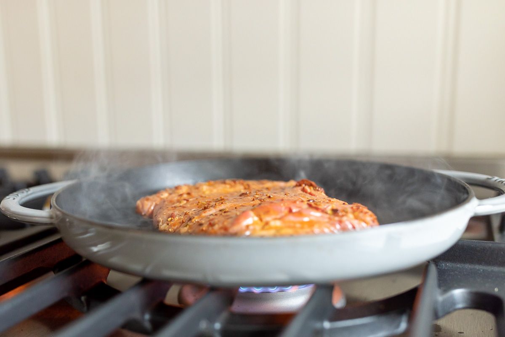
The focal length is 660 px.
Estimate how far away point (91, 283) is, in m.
0.499
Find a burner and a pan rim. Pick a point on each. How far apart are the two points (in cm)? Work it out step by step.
Burner: pixel (277, 298), depth ≈ 49.7 cm
Pan rim: pixel (266, 238), depth ≈ 40.6 cm
Difference across the image ≈ 5.6 cm
Depth difference = 49.7 − 40.6 = 9.1 cm
Straight-line distance = √(difference across the image² + depth difference²) = √(5.6² + 9.1²) = 10.7 cm
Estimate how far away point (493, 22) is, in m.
0.736
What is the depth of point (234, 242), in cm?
40.6
